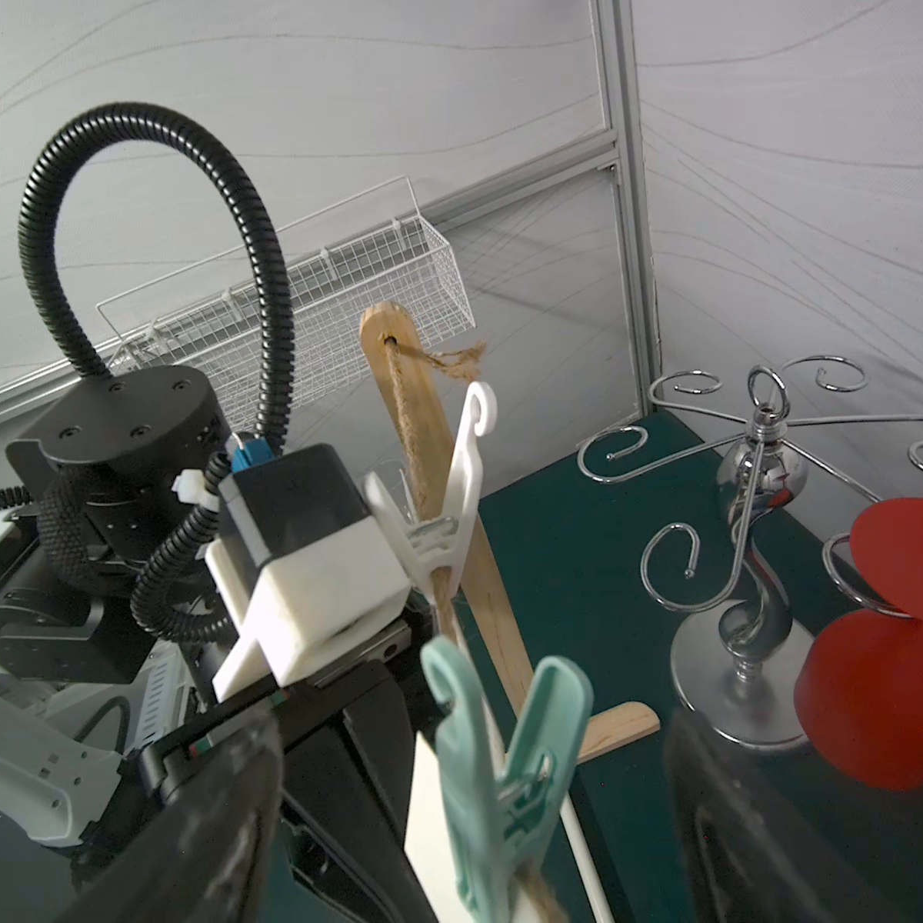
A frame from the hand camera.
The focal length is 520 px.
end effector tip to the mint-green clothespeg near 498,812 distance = 0.012 m
